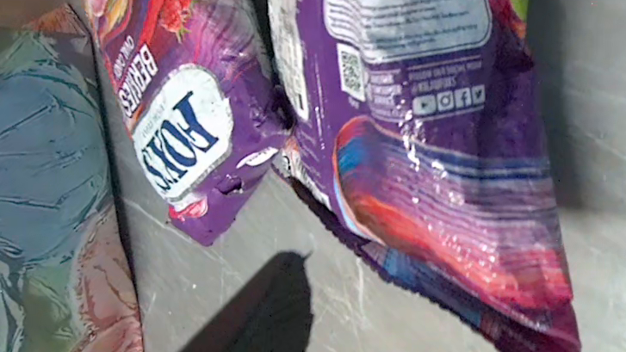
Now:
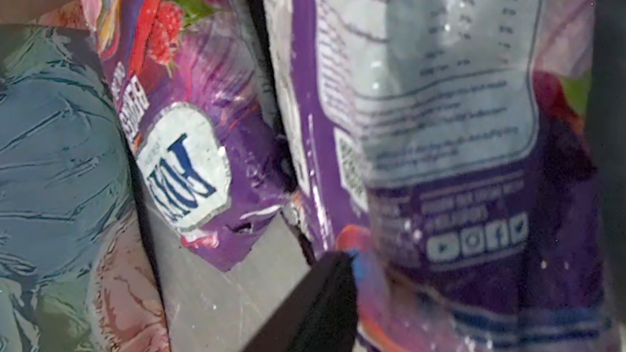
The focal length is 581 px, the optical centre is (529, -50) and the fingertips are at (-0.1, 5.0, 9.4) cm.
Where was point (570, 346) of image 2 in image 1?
[516, 183]
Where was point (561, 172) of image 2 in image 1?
[510, 67]
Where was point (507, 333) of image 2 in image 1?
[470, 167]
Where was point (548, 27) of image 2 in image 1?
out of view
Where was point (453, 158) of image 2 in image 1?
[431, 44]
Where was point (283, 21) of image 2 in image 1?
out of view
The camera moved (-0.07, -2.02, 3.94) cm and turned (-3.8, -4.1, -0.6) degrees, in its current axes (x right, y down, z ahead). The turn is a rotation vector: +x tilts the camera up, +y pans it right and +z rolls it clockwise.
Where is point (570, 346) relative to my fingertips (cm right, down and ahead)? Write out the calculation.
Match in image 1: (516, 183)
Lens distortion: small
With the camera's turn undone = (516, 183) rotated by (3.8, 4.1, 0.6) degrees = (555, 140)
Disparity in y = 140 - 346 = -206 px
Pixels from centre = 140 - (-50) = 190 px
Depth = (focal length · move down - pixels from centre · move ahead) / disparity = (581 · (-2.02) - 190 · 3.94) / (-206) = (-1173.62 - 748.6) / (-206) = -1922.22 / (-206) = 9.3 cm
Right of the camera ≈ 0.7 cm
Down from the camera ≈ 6.0 cm
From the fingertips = (right, down, depth) - fingertips = (0.7, 6.0, 9.3) - (-0.1, 5.0, 9.4) = (0.8, 1.0, -0.1) cm
Would the fingertips close on that exact spot? yes
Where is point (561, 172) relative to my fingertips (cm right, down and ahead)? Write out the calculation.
Match in image 1: (510, 67)
Lens distortion: small
With the camera's turn undone = (510, 67) rotated by (3.8, 4.1, 0.6) degrees = (551, 27)
Disparity in y = 27 - 172 = -145 px
Pixels from centre = 27 - (-50) = 77 px
Depth = (focal length · move down - pixels from centre · move ahead) / disparity = (581 · (-2.02) - 77 · 3.94) / (-145) = (-1173.62 - 303.38) / (-145) = -1477 / (-145) = 10.2 cm
Right of the camera ≈ 0.6 cm
Down from the camera ≈ 3.6 cm
From the fingertips = (right, down, depth) - fingertips = (0.6, 3.6, 10.2) - (-0.1, 5.0, 9.4) = (0.7, -1.4, 0.8) cm
Would the fingertips close on that exact spot? maybe
